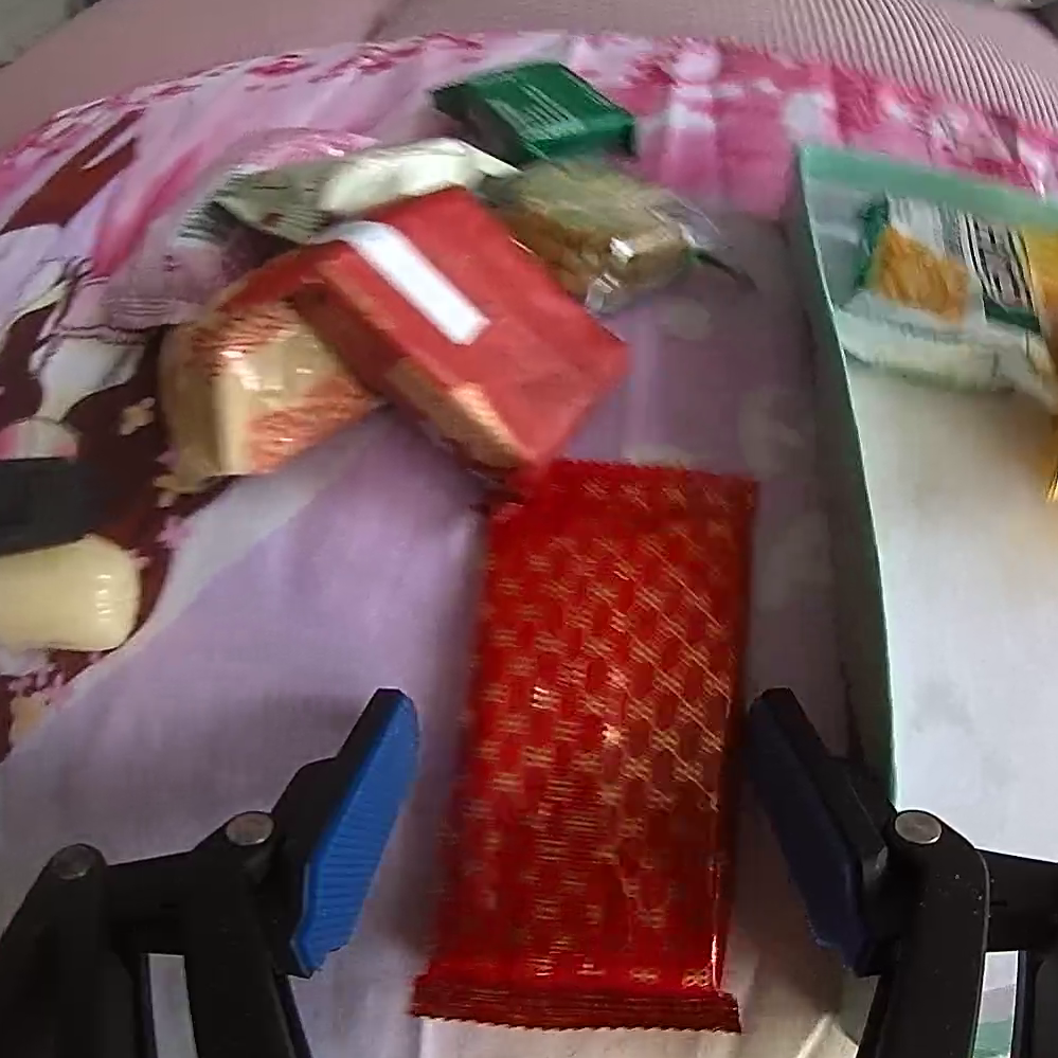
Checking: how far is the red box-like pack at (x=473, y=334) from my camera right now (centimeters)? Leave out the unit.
12.6
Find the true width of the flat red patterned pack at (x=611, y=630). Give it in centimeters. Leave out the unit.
5.2
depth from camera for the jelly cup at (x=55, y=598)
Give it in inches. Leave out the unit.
4.6
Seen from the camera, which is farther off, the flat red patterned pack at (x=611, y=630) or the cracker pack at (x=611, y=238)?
cracker pack
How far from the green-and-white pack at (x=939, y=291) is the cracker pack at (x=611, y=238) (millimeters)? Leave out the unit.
85
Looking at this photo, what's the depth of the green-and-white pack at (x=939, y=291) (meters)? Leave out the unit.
0.140
